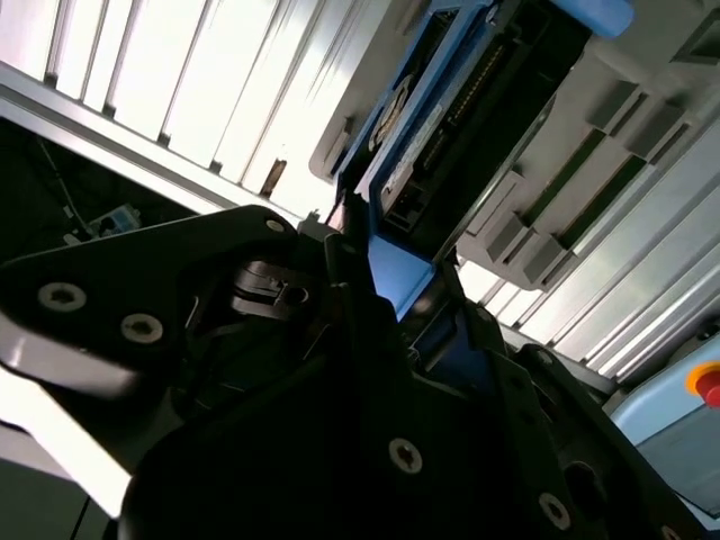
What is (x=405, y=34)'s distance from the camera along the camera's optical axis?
271 mm

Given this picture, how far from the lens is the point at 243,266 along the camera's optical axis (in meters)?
0.100

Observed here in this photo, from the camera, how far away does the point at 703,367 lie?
35.6 centimetres

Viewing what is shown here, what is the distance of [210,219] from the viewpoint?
0.325 feet

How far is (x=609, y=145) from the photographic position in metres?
0.298

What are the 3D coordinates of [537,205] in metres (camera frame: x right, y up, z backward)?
(0.129, 0.045, -0.320)

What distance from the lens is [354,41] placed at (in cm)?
28.1

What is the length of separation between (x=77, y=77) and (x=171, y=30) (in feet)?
0.245

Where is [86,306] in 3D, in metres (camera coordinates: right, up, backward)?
(-0.041, -0.006, -0.066)

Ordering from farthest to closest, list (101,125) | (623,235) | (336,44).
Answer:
(623,235), (101,125), (336,44)

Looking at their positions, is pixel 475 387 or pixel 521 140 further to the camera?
pixel 521 140

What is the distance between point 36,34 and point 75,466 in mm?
327

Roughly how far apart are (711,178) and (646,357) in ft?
0.546

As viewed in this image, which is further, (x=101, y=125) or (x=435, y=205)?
(x=101, y=125)

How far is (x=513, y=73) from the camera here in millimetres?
120

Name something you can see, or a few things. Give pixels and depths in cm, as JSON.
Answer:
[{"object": "disk", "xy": [485, 100], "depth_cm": 12.4}, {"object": "grey holder", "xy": [584, 146], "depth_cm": 30.0}]

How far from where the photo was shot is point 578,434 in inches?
3.97

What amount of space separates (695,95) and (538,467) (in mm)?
314
